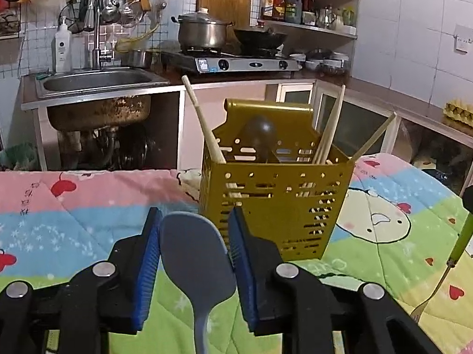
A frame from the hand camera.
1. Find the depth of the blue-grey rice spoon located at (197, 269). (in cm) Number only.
10.8
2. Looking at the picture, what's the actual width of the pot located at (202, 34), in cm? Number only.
24.2
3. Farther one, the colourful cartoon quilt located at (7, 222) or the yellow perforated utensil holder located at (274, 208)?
colourful cartoon quilt
